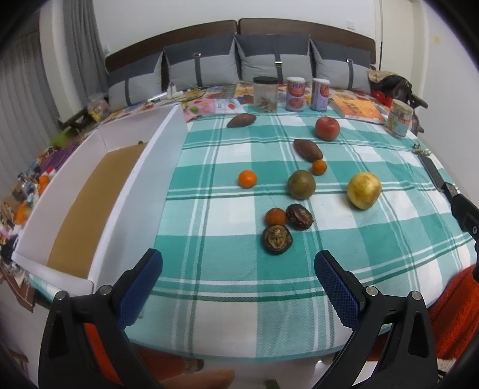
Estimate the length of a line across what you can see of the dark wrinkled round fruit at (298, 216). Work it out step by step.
Physical size ≈ 4.4 cm
Endpoints: (286, 207), (310, 226)
Apparent size = √((310 − 286)² + (226 − 207)²) = 31 px
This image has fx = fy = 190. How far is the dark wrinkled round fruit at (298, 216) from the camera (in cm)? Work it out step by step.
Distance from the camera = focal length × physical size ÷ apparent size = 190 × 4.4 ÷ 31 = 27.0 cm
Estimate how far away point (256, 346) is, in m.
0.162
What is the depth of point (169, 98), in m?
1.100
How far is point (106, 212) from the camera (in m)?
0.319
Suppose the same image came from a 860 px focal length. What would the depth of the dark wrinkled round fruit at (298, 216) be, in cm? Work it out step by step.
Distance from the camera = focal length × physical size ÷ apparent size = 860 × 4.4 ÷ 31 = 122.1 cm
